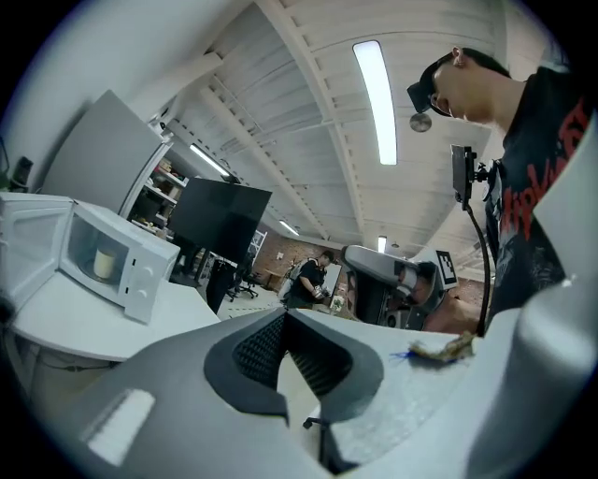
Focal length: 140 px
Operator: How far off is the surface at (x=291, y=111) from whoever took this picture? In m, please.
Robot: 1.51
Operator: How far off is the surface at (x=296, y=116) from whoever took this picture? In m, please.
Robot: 1.56
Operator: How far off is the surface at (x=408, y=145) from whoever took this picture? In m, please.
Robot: 1.33
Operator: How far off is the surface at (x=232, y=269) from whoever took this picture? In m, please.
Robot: 1.75
